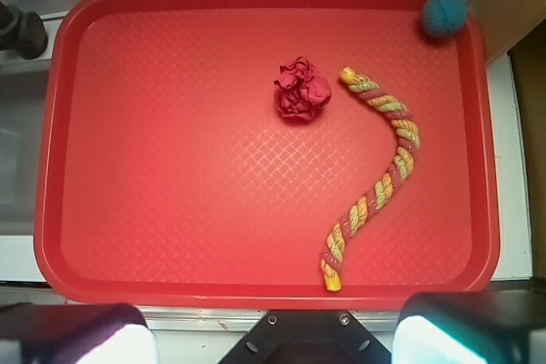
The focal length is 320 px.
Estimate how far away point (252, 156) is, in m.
0.288
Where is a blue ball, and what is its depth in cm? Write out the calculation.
Location: (444, 15)
Edges: (422, 15), (466, 15)
Apparent size = 466 − 422 = 44 px
Physical size ≈ 3.8 cm
Distance = focal length × physical size ÷ apparent size = 320 × 3.8 ÷ 44 = 27.6 cm
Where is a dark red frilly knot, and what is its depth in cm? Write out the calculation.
Location: (301, 90)
Edges: (277, 111), (317, 73)
Apparent size = √((317 − 277)² + (111 − 73)²) = 55 px
Physical size ≈ 4.5 cm
Distance = focal length × physical size ÷ apparent size = 320 × 4.5 ÷ 55 = 26.2 cm
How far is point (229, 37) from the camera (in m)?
0.300
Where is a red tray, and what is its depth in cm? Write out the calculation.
Location: (161, 211)
Edges: (41, 147), (491, 147)
Apparent size = 491 − 41 = 450 px
Physical size ≈ 39.9 cm
Distance = focal length × physical size ÷ apparent size = 320 × 39.9 ÷ 450 = 28.4 cm
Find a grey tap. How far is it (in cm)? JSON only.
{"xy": [4, 27], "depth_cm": 27.1}
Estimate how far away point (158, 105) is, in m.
0.294
